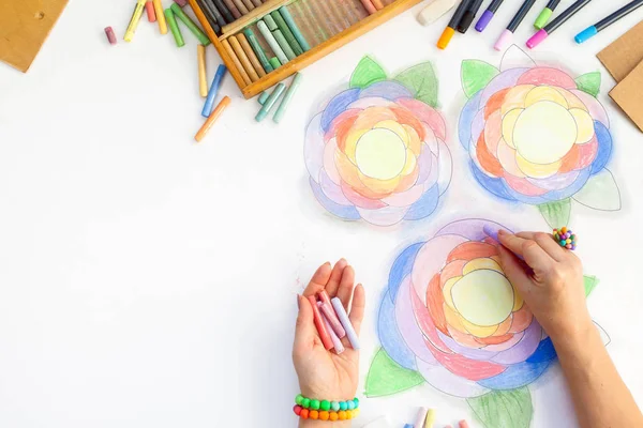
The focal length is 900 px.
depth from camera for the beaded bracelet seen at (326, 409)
927 millimetres
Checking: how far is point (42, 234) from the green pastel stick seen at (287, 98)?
314 millimetres
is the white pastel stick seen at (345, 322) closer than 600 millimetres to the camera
No
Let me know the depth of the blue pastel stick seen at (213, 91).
1030 millimetres
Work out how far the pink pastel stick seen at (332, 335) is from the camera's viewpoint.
959 millimetres
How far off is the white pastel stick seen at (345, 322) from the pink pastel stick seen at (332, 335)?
19 millimetres
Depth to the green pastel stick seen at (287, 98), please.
1031 millimetres
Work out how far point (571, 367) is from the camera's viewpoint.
974 millimetres
